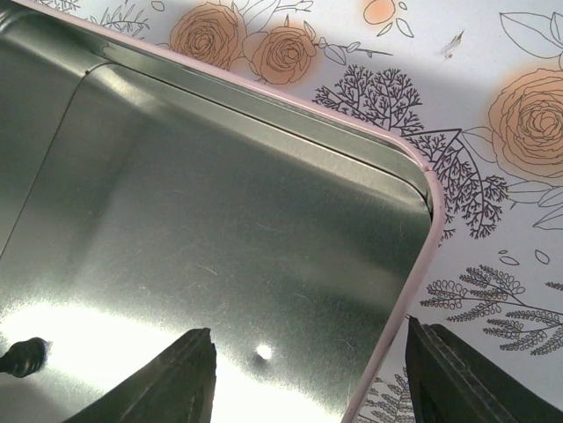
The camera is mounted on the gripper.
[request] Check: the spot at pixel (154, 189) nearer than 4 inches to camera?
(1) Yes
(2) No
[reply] 2
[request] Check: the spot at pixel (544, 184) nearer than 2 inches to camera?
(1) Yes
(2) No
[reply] 2
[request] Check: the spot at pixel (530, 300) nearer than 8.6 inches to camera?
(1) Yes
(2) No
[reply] 1
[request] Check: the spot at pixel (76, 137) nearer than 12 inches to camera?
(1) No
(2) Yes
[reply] 2
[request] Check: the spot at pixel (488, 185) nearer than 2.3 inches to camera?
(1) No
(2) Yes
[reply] 1
